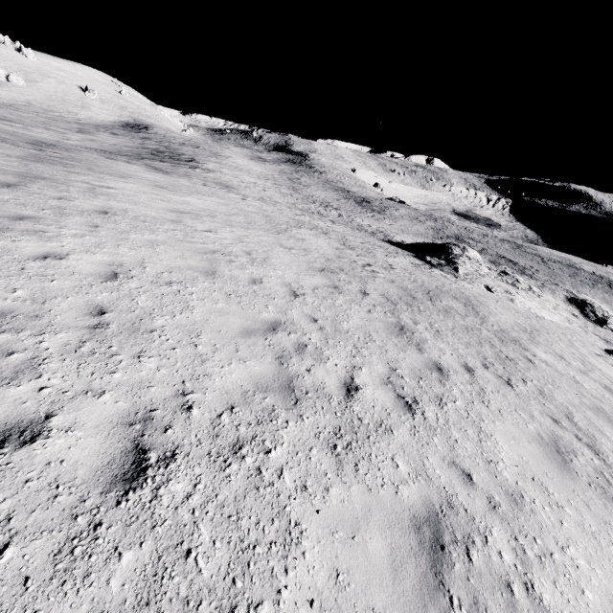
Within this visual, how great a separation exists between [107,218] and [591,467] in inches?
481

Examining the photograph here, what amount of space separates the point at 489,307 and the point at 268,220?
42.9 feet

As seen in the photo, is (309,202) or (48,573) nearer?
(48,573)

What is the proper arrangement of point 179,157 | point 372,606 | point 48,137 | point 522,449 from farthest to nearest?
point 179,157 → point 48,137 → point 522,449 → point 372,606

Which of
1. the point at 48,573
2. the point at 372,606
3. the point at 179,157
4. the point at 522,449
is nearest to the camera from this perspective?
the point at 48,573

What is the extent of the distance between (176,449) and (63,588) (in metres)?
1.23

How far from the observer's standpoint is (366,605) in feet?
8.30

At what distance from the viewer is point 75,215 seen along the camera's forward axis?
7.71 m

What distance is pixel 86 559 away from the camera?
2.19 meters

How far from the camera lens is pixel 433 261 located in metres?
25.8

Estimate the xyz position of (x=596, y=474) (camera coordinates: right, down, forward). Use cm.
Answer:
(518, 301, 548)

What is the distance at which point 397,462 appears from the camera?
4082 mm

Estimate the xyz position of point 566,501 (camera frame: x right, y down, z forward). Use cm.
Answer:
(386, 290, 455)

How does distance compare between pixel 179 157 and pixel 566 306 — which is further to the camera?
pixel 179 157

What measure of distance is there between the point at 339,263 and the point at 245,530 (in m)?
11.6

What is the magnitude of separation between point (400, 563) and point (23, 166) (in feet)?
46.1

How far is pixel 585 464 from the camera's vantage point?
566 centimetres

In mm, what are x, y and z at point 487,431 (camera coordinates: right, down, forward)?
(3231, 2237, 5484)

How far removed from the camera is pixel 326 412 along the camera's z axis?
447 cm

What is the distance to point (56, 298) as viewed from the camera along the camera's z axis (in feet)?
15.2

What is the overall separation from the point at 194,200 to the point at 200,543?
49.4 ft

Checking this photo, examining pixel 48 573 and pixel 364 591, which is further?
pixel 364 591

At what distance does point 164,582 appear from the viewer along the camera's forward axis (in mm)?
2229
